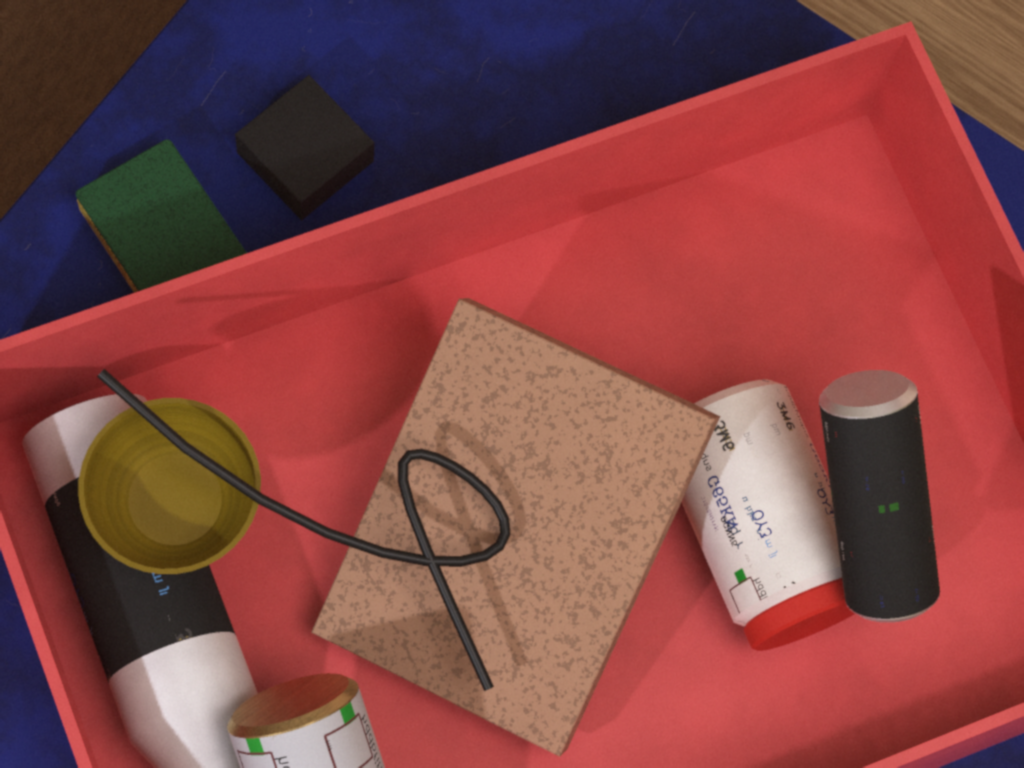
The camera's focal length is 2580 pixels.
Operator: Measure how far point (995, 287) and the box seen at (305, 147) are from each other.
Robot: 0.42 m
Operator: What depth would a depth sensor at the camera report for the box seen at (305, 147)?
Robot: 1.58 m
Operator: What's the range from the camera to the jar seen at (767, 517)?
Robot: 1.47 m
Operator: Find the distance between point (377, 527) and the camera.
Robot: 1.48 m
Operator: Depth estimate for the can seen at (880, 495), please.
Robot: 1.39 m
Operator: Estimate the distance from the camera to point (285, 430).
Robot: 1.55 m
Operator: Length of the straight line joining the can seen at (880, 495) and point (377, 527)?
Robot: 0.29 m
